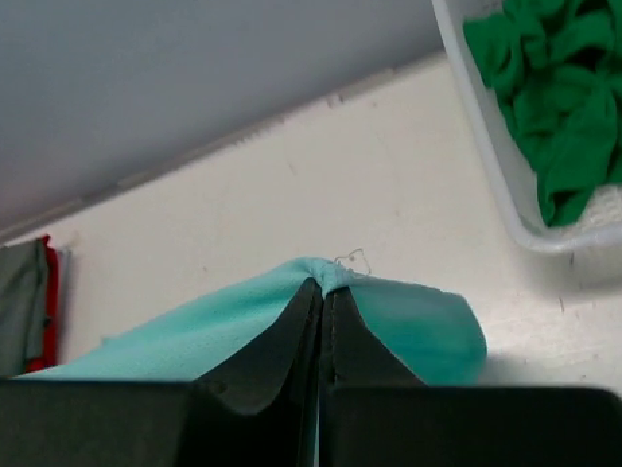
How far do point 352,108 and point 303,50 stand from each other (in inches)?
3.72

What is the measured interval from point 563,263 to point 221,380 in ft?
1.61

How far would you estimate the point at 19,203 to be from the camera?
87.9 cm

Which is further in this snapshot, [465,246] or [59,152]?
[59,152]

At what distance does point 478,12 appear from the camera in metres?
0.56

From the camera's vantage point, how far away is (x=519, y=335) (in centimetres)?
49.3

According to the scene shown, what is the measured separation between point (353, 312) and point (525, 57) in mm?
480

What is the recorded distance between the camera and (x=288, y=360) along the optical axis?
0.291 feet

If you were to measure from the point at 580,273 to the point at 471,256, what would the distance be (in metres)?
0.11

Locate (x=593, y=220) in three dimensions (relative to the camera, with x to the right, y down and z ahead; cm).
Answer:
(27.6, -1.3, 49.5)

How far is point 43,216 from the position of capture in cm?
90.9

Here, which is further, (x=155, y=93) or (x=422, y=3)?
(x=155, y=93)

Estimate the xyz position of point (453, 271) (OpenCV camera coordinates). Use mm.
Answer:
(150, 40, 546)

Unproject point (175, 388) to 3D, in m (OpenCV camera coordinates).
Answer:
(-0.009, 0.010, 0.034)

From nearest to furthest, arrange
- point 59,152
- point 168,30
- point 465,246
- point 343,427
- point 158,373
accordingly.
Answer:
point 343,427 < point 158,373 < point 465,246 < point 168,30 < point 59,152

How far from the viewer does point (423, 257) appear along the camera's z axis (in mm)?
567

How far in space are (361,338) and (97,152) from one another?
76.7 cm

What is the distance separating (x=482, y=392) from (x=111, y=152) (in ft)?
2.70

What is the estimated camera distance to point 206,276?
2.274 ft

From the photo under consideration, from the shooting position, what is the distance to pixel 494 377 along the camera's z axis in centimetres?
49.0

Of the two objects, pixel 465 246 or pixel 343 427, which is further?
pixel 465 246

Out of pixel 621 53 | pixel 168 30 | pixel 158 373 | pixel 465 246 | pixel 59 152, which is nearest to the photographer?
pixel 158 373

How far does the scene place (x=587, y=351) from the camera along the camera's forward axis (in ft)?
1.51
